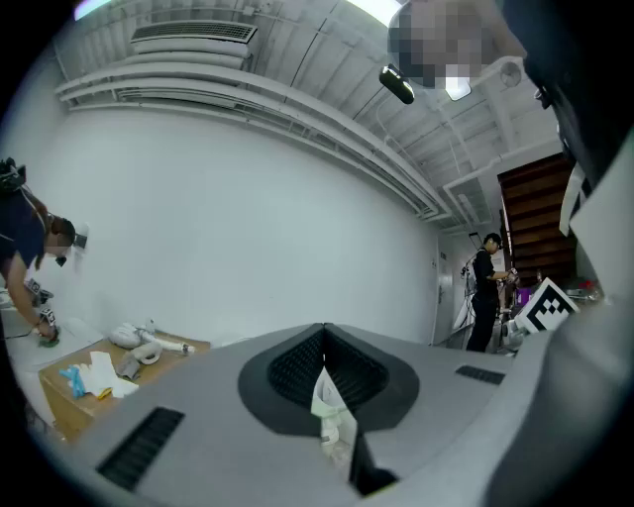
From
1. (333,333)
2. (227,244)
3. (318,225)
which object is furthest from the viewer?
(318,225)

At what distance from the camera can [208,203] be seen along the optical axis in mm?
938

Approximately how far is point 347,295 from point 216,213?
51.21 inches

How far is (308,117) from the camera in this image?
107.3cm

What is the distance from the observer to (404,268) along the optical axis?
1.87m

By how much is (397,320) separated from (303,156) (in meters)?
2.19

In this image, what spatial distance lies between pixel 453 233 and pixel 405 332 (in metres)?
2.69

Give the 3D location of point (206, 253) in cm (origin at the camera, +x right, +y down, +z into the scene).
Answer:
(-77.9, 1.5, 89.2)

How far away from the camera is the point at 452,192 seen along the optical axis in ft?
5.67

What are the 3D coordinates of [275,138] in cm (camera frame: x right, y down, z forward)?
(-44.5, -116.2, 129.2)

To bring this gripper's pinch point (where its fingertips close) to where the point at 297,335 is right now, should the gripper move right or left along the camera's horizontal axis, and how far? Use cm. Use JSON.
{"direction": "left", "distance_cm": 2.2}

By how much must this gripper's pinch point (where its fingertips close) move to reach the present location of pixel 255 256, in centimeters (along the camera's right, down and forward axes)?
(-48.0, -0.9, 93.9)

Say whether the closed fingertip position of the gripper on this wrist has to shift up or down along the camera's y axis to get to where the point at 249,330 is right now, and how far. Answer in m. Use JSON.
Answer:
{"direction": "down", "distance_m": 0.511}

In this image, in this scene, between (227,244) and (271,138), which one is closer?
(227,244)

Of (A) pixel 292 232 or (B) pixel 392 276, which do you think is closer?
(A) pixel 292 232

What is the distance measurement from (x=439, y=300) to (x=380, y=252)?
1936 mm

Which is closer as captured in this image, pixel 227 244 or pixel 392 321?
pixel 227 244

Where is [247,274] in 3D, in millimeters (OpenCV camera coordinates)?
(-515, 171, 1002)

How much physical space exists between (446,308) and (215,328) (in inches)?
150.03

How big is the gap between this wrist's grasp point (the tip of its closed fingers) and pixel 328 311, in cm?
123.2

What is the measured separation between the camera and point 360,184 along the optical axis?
172.7cm

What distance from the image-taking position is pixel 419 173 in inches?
59.79

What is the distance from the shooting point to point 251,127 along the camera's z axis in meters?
1.18

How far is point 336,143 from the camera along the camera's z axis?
54.93 inches

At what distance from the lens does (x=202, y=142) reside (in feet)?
3.10

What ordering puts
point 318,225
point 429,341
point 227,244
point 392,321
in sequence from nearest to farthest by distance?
point 227,244, point 318,225, point 392,321, point 429,341

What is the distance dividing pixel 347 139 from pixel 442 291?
313.4cm
